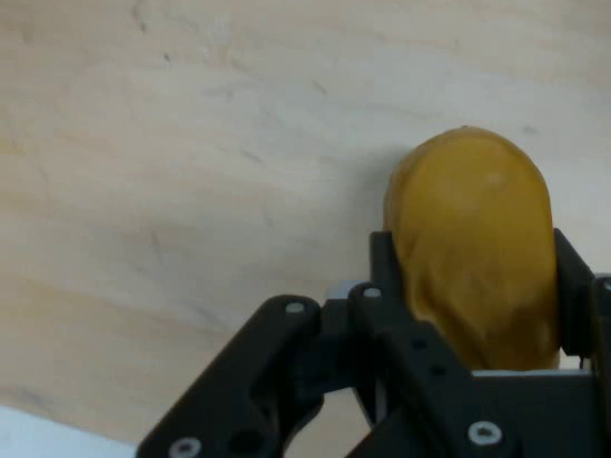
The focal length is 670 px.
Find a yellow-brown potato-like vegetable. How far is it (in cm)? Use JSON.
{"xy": [485, 288], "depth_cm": 16.5}
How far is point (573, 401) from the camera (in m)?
0.112
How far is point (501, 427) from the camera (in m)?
0.095
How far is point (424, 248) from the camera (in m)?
0.169
